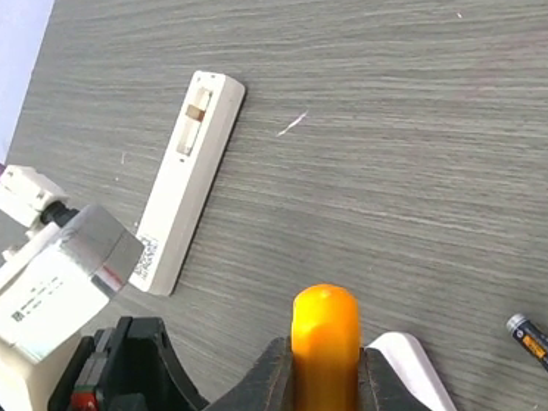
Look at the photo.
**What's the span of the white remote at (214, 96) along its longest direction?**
14.6 centimetres

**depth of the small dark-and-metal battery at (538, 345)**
22.4 centimetres

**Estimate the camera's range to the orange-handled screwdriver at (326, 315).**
12.7 centimetres

